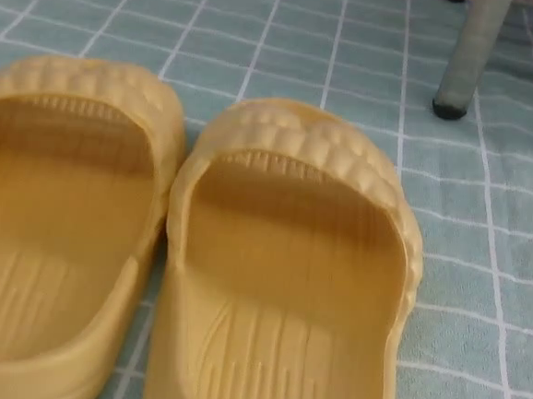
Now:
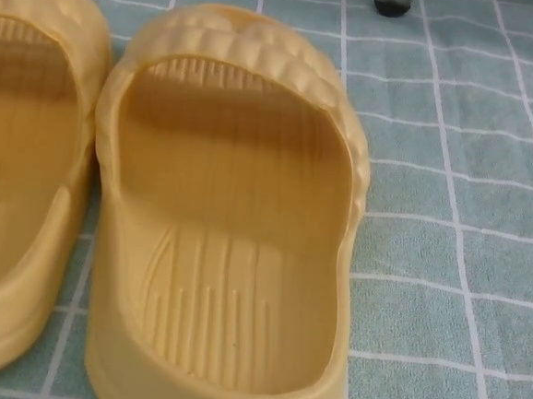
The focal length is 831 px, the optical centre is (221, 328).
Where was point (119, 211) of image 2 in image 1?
[182, 284]
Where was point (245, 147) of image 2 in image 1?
[302, 233]
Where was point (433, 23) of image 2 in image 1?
[488, 129]
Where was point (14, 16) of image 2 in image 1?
[106, 102]
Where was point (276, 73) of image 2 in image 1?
[342, 172]
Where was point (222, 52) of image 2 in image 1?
[294, 151]
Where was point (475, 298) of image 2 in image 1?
[514, 395]
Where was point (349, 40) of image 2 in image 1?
[406, 138]
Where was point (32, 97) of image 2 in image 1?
[106, 169]
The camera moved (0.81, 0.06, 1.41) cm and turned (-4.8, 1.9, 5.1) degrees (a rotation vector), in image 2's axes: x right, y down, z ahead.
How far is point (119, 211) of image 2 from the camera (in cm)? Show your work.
Same point in image 1: (182, 284)
Lens distortion: small
Without the rotation = (182, 284) rotated by (4.8, -1.9, -5.1) degrees = (147, 219)
Disparity in x = 147 − 119 = 28 px
Pixels from centre = 147 − 221 = -74 px
Depth = (focal length × move right − pixels from centre × move ahead) / disparity = (831 × 0.81 − (-74) × 1.41) / 28 = (673.11 − (-104.34)) / 28 = 777.45 / 28 = 27.8 cm
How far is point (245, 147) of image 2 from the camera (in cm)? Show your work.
Same point in image 1: (302, 233)
Lens distortion: small
Without the rotation = (302, 233) rotated by (4.8, -1.9, -5.1) degrees = (263, 156)
Disparity in x = 263 − 245 = 18 px
Pixels from centre = 263 − 221 = 42 px
Depth = (focal length × move right − pixels from centre × move ahead) / disparity = (831 × 0.81 − 42 × 1.41) / 18 = (673.11 − 59.22) / 18 = 613.89 / 18 = 34.1 cm
